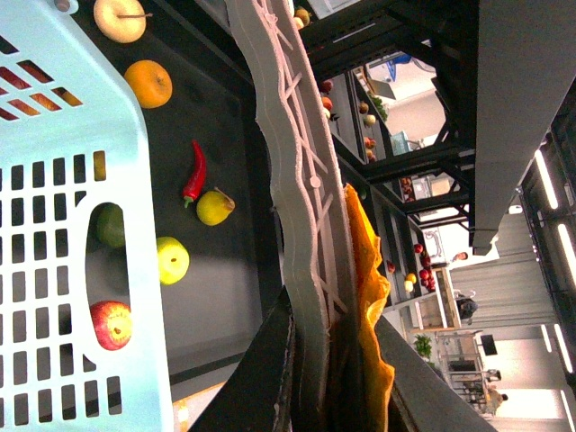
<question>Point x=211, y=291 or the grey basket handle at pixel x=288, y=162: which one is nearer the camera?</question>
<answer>I'd say the grey basket handle at pixel x=288, y=162.</answer>
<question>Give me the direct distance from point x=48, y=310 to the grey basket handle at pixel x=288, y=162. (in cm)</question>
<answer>Straight line: 28.2 cm.</answer>
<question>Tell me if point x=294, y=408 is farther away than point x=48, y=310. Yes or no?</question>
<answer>no</answer>
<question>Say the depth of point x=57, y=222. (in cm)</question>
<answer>I'd estimate 28.6 cm.</answer>
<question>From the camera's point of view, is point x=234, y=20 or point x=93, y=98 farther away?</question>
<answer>Point x=93, y=98 is the more distant one.</answer>
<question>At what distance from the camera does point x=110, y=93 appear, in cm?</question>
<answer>About 25.4 cm.</answer>
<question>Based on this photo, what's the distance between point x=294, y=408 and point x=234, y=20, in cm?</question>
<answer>Around 9.2 cm.</answer>
